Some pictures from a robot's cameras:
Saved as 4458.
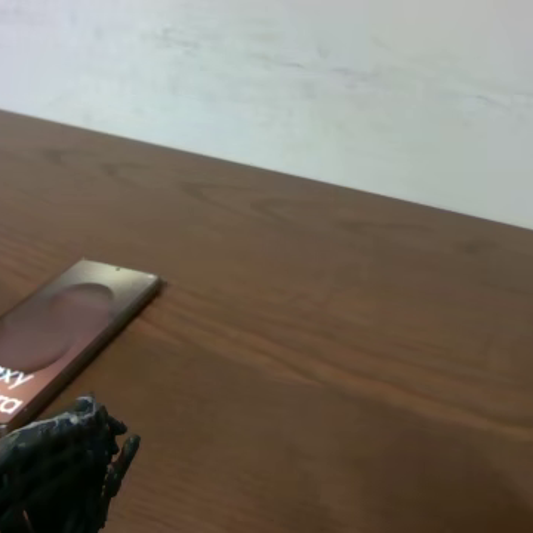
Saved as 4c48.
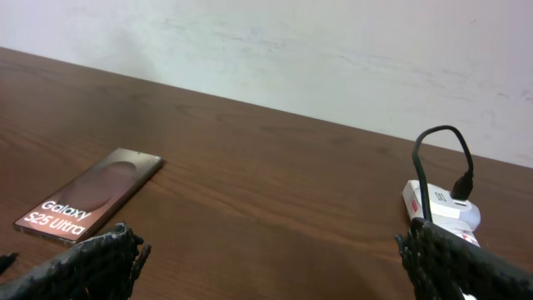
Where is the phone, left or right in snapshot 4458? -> left
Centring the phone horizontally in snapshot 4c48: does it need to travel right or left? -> right
